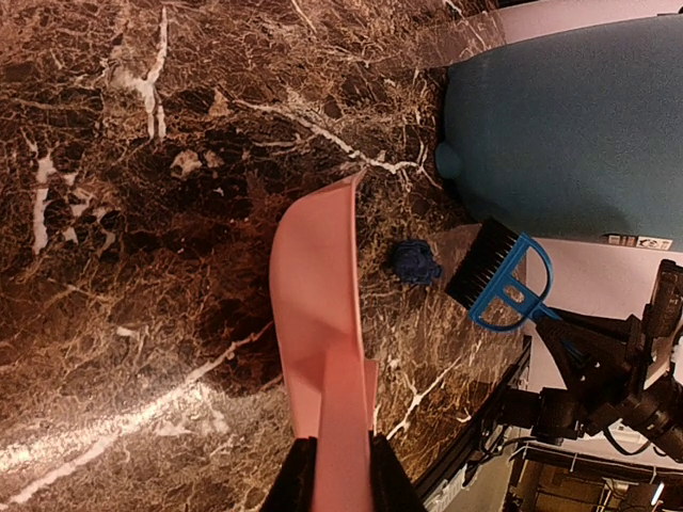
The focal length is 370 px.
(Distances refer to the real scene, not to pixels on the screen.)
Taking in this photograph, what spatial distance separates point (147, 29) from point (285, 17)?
9.3 centimetres

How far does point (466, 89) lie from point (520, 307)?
20.3 centimetres

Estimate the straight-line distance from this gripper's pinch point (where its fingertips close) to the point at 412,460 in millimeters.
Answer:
303

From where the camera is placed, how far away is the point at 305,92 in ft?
0.692

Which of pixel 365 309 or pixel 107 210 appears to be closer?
pixel 107 210

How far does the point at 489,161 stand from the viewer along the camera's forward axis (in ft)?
0.951

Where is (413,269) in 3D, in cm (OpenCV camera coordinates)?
(6.2, 0.9, 27.4)

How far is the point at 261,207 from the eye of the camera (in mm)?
194

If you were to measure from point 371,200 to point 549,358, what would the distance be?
0.650 meters

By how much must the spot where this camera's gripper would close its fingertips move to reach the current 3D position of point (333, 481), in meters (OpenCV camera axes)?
(-0.002, -0.006, -0.023)

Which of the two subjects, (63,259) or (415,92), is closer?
(63,259)

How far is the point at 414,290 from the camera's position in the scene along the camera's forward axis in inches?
12.27

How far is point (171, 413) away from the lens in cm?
15.7

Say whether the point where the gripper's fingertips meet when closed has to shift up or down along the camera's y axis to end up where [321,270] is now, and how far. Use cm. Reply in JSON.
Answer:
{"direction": "up", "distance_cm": 5.0}

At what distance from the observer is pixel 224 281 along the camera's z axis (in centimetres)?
17.9

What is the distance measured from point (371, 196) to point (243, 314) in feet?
0.423

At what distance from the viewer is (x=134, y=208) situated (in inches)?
5.64

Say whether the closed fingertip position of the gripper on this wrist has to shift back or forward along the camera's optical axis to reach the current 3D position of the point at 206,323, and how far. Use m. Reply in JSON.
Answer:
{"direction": "forward", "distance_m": 0.080}

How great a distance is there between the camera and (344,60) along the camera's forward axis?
0.770 ft

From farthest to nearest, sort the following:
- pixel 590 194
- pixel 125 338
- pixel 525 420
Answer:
pixel 525 420 > pixel 590 194 > pixel 125 338

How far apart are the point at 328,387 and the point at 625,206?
26.9 centimetres

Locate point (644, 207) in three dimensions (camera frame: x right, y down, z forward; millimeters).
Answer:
(240, -38, 209)

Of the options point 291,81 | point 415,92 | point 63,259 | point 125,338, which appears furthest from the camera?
point 415,92

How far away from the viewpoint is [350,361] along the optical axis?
119 mm

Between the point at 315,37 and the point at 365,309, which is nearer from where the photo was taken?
the point at 315,37

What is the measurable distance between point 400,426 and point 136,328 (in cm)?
25.7

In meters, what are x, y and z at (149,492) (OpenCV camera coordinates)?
(-0.094, 0.121, 0.145)
